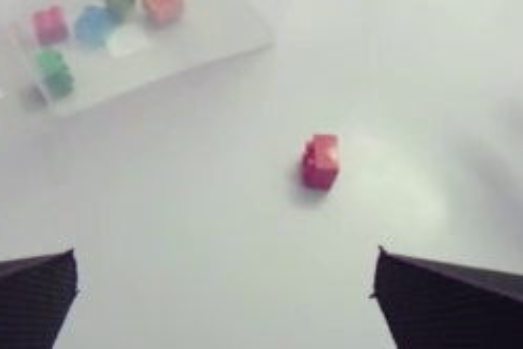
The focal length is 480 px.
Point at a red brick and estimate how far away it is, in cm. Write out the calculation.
Position in the image: (320, 160)
Edge pixels: (319, 135), (319, 192)
Size in the image = 192 − 135 = 57 px
Physical size ≈ 4.5 cm
Distance = focal length × physical size ÷ size in the image = 480 × 4.5 ÷ 57 = 37.9 cm
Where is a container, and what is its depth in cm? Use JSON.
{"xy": [200, 26], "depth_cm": 39.6}
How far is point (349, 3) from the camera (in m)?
0.505
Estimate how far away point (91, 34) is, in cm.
34.2
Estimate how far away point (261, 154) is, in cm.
39.2
